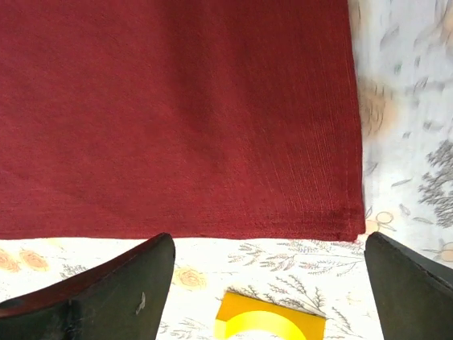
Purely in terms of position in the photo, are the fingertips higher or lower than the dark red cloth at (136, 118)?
Lower

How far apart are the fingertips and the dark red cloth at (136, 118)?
About 100 millimetres

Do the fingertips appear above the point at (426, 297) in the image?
Yes

